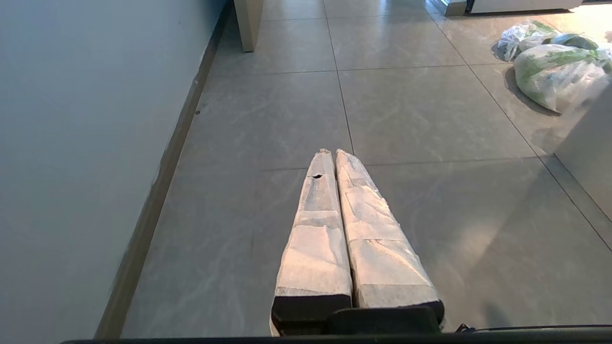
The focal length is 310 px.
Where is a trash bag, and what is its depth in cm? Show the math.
Position in the image: (530, 34)
Edges: (498, 49), (547, 25)
Span in pixels = sqrt((547 - 498)^2 + (49 - 25)^2) = 55 px
Actual span: about 24.3 cm
Depth = focal length * actual span / span in pixels = 310 * 24.3 / 55 = 137.0 cm
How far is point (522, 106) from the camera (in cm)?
121.6
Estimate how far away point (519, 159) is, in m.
1.020
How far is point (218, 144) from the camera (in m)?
1.117
